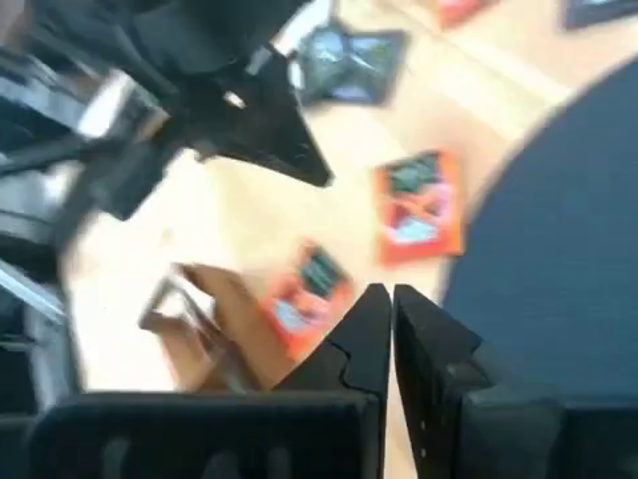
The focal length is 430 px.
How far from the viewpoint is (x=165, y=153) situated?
221 millimetres

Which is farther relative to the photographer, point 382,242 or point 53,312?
point 53,312

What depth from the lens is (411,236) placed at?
0.984 feet

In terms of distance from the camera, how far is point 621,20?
0.24 meters

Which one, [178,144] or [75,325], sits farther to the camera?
[75,325]

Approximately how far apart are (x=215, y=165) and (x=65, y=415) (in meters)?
0.46

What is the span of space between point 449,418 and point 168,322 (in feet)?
1.19

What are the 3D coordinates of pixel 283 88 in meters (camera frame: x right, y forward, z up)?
(-0.019, 0.243, 0.085)

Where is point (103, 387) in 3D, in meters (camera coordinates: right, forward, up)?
(-0.253, 0.524, -0.175)

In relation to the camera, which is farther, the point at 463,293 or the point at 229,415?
the point at 463,293

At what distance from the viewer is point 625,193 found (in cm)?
21.7

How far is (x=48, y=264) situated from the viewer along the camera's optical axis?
68.7 cm

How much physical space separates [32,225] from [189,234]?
1.234 feet

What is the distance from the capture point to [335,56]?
38.5 centimetres

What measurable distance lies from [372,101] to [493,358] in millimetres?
316

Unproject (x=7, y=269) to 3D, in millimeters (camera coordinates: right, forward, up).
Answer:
(-441, 641, -43)

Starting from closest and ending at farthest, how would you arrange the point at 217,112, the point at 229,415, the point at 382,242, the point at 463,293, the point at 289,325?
1. the point at 229,415
2. the point at 217,112
3. the point at 463,293
4. the point at 382,242
5. the point at 289,325

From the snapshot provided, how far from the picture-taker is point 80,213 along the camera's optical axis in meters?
0.67

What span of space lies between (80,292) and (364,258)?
480 mm

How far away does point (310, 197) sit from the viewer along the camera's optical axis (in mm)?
374

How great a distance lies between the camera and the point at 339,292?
0.33 metres

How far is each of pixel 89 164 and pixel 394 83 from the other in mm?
506

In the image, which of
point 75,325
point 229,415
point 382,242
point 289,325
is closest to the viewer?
point 229,415
